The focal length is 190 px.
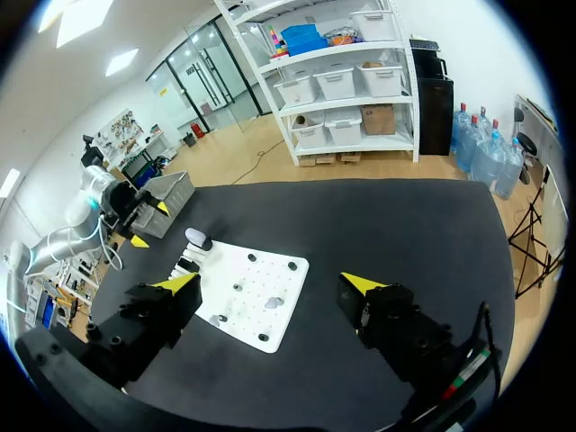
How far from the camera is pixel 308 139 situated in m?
1.579

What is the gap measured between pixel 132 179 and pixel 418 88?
4550mm

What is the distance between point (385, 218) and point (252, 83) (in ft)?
12.031

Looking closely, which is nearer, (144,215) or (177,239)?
(177,239)

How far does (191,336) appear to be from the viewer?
26.6 centimetres

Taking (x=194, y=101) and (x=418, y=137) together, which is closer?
(x=418, y=137)

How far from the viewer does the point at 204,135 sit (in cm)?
420.6

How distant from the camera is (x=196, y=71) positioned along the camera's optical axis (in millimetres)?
3042

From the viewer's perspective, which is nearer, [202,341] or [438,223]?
[438,223]

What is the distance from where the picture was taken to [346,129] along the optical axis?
4.444ft

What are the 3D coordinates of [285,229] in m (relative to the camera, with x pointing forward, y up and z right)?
(0.358, -0.036, 0.017)

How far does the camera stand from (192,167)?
9.817 ft

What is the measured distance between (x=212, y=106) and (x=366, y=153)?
359.4cm

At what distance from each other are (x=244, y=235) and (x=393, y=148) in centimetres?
147.6

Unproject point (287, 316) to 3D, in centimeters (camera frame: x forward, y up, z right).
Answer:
(24.0, -15.1, 1.6)

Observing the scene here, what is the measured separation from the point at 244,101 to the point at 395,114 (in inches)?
112.79

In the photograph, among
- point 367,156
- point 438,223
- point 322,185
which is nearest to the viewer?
point 438,223

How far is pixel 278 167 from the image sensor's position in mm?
1943

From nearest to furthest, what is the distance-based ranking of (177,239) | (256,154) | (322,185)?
(322,185) < (177,239) < (256,154)

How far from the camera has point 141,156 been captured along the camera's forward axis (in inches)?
136.83

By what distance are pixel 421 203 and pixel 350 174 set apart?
1.293 meters

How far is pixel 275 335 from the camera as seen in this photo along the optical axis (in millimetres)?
225

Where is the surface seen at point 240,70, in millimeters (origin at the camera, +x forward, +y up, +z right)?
(2760, 2554, -653)
